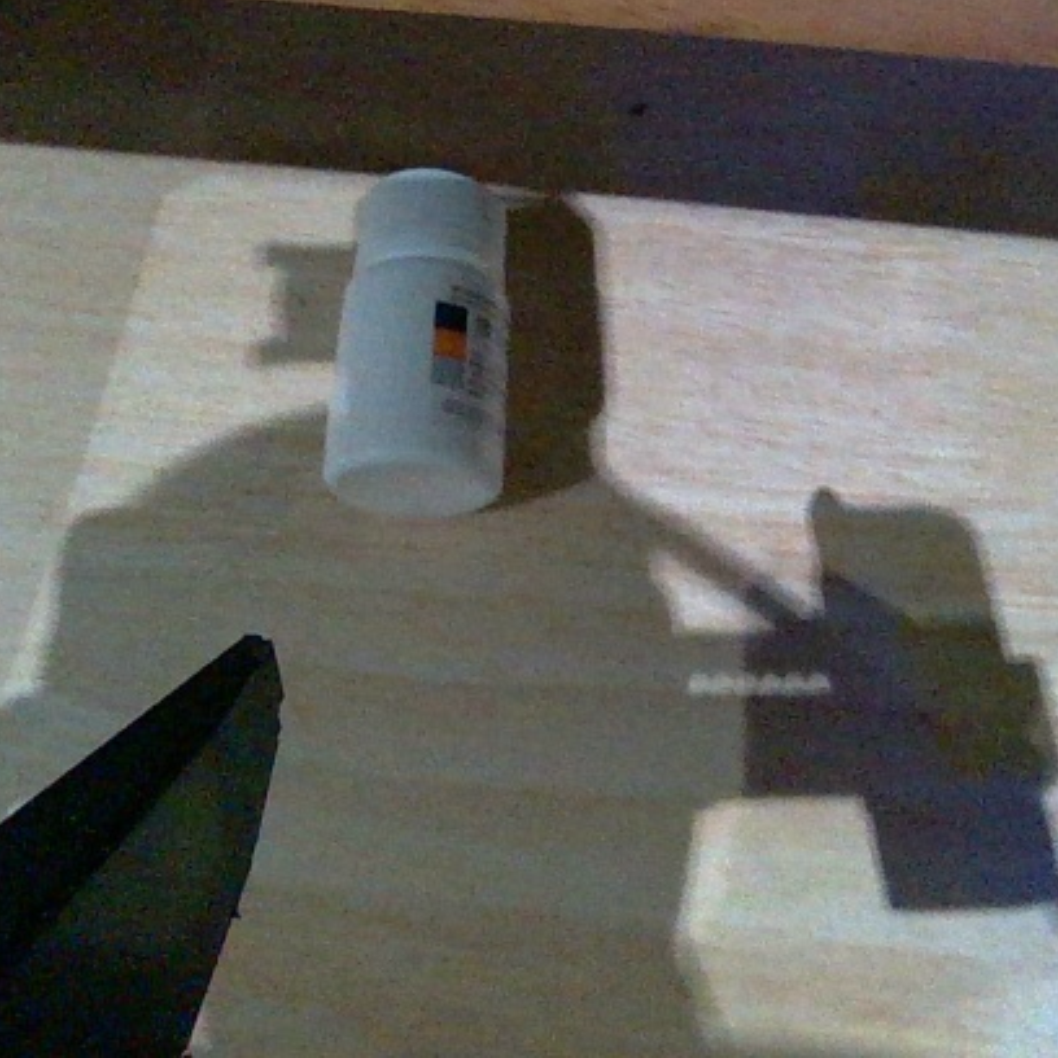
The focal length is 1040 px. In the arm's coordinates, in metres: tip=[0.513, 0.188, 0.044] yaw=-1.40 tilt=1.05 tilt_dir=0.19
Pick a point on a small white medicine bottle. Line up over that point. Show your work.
Small white medicine bottle: pixel (413, 442)
Where the gripper would land: (666, 816)
Gap right in the image ≈ -0.038 m
Gap up in the image ≈ 0.048 m
Image right, in the arm's axes = (cos(yaw), sin(yaw)) = (cos(-1.40), sin(-1.40)) = (0.170, -0.985)
Image up, in the arm's axes = (-sin(yaw), cos(yaw)) = (0.985, 0.170)
Move = gap right · image right + gap up · image up = -0.038 · (0.170, -0.985) + 0.048 · (0.985, 0.170) = (0.041, 0.046) m
Target = tip + move = (0.513, 0.188) + (0.041, 0.046) = (0.554, 0.234) m
Distance to move = √(0.041² + 0.046²) = 0.062 m
Lined up already (within 0.02 m)? 0.062 ≥ 0.02, so no
